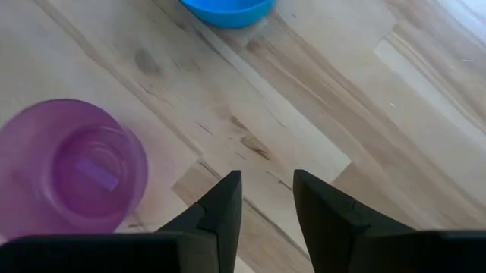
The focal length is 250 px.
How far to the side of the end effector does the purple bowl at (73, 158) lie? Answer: The lateral shift required before the jaws line up with the purple bowl at (73, 158) is 6.8 inches left.
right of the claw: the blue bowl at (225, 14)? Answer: No.
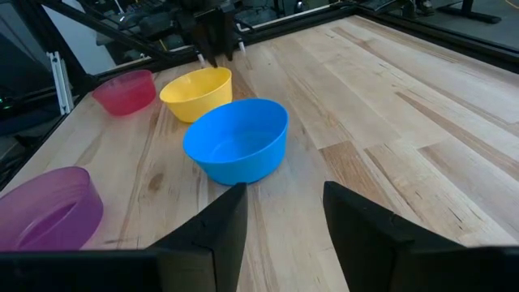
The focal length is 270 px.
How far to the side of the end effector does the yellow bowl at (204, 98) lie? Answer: The lateral shift required before the jaws line up with the yellow bowl at (204, 98) is 3.8 inches left.
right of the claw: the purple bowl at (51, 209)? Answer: No.
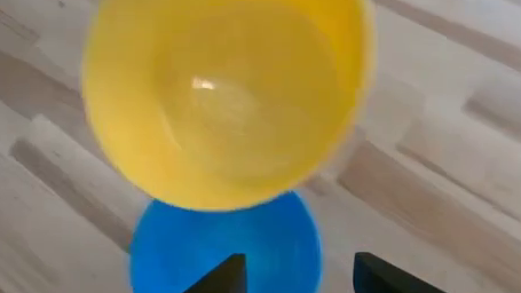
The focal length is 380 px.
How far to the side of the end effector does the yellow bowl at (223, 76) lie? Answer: The lateral shift required before the jaws line up with the yellow bowl at (223, 76) is 1.3 inches left.
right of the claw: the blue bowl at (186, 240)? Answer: No.
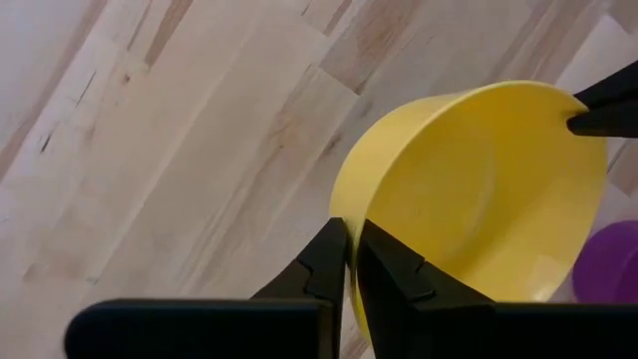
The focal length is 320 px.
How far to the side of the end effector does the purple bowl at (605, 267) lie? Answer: The lateral shift required before the jaws line up with the purple bowl at (605, 267) is 9.1 inches right.
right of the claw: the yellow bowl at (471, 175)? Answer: Yes.
